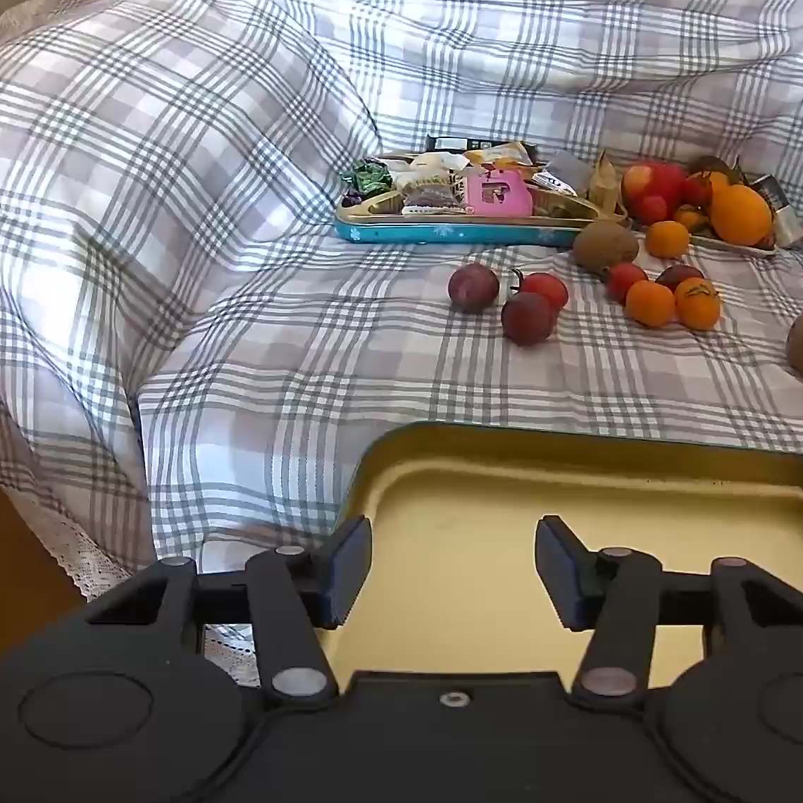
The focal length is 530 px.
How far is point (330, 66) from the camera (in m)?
0.55
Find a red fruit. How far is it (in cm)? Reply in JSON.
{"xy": [472, 287], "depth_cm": 38.9}
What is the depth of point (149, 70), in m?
0.35
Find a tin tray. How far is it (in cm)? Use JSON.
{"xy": [453, 499], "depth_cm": 29.1}
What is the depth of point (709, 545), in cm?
26.7
